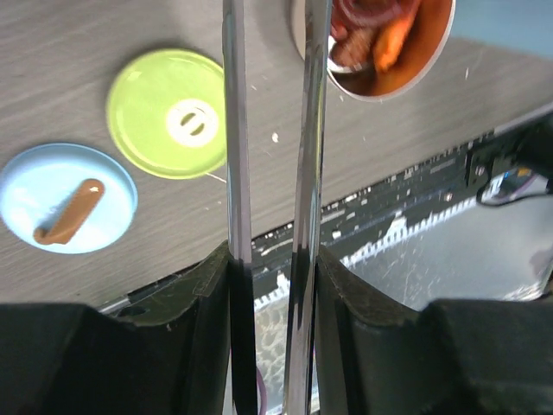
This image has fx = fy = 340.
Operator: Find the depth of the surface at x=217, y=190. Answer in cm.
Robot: About 36.3 centimetres
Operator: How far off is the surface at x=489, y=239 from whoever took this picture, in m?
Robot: About 0.608 metres
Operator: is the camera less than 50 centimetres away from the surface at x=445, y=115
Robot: Yes
